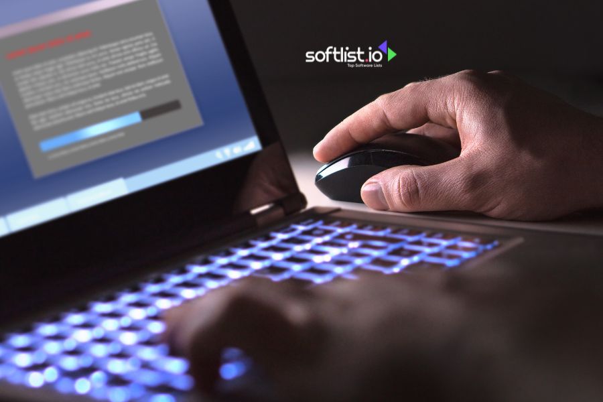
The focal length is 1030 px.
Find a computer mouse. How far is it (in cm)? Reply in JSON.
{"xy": [380, 161], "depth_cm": 62.8}
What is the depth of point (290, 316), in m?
0.457
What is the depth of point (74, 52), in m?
0.534
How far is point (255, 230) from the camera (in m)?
0.577
